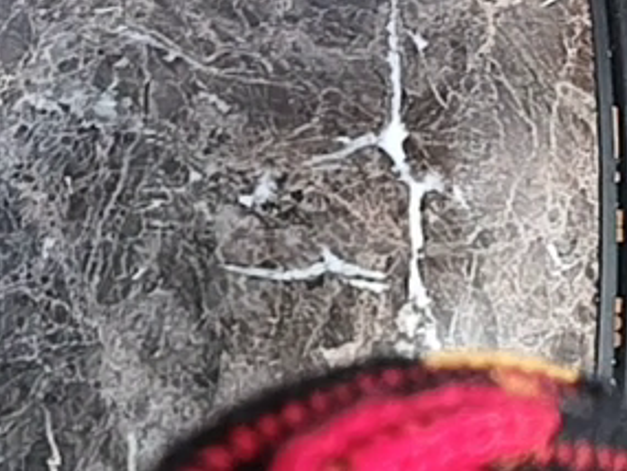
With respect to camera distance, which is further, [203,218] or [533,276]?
[533,276]

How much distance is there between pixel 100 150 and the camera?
1.057 ft

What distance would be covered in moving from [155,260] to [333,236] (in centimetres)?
7.8

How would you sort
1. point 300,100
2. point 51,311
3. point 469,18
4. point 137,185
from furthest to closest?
point 469,18 > point 300,100 > point 137,185 > point 51,311

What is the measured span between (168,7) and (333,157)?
0.108m

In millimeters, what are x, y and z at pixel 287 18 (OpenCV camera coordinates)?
(-11, -106, 359)

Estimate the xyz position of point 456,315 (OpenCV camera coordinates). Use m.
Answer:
(0.065, 0.035, 0.335)

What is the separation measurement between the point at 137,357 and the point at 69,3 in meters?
0.173

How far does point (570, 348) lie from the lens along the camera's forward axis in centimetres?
34.3

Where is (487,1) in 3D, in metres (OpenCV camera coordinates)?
(0.095, -0.125, 0.387)

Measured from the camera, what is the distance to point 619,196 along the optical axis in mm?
376

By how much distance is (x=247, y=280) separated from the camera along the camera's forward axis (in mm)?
320

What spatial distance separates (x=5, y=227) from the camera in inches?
11.99

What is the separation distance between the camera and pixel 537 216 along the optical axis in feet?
1.171

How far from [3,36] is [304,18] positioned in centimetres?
14.6

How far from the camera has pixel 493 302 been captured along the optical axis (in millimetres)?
340

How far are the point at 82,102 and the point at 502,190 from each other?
20.1cm

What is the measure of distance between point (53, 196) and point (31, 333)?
0.060 metres

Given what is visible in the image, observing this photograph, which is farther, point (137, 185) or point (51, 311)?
point (137, 185)

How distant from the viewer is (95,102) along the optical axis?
32.8cm

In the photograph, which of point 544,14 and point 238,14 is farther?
point 544,14

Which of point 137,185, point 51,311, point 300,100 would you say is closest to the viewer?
point 51,311

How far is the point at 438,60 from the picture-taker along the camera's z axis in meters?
0.370
